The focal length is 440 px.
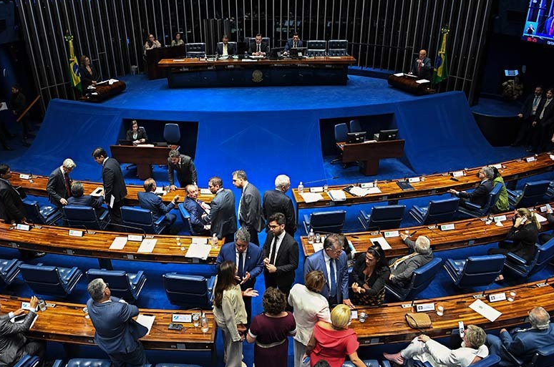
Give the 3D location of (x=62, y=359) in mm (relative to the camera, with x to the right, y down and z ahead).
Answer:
(-2595, 2131, 5261)

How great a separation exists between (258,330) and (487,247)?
17.6 feet

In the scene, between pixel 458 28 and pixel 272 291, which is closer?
pixel 272 291

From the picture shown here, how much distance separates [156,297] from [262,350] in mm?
2820

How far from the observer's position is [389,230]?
6.76 metres

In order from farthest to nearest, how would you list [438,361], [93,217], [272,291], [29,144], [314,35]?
[314,35] > [29,144] > [93,217] > [438,361] > [272,291]

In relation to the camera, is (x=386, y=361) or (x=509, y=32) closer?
(x=386, y=361)

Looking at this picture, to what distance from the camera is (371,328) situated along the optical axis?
4959mm

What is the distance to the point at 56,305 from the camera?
5.24m

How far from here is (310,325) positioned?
4.34m

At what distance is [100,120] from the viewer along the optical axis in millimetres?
10879

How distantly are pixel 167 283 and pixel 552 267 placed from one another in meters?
6.13

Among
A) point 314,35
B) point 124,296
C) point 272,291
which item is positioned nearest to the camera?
point 272,291

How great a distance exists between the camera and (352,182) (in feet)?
32.8

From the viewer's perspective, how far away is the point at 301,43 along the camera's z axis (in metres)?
16.2

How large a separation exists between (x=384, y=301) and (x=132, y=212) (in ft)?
13.4

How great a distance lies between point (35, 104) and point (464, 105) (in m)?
12.5

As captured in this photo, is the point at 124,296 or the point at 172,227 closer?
the point at 124,296

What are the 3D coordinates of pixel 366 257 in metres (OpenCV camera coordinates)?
(1.05, 0.86, 5.14)

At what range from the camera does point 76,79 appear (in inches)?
503

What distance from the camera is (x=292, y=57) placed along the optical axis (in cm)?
1363

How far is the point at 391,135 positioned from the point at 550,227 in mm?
3989

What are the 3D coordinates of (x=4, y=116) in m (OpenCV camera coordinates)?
(-8.53, -2.08, 13.46)
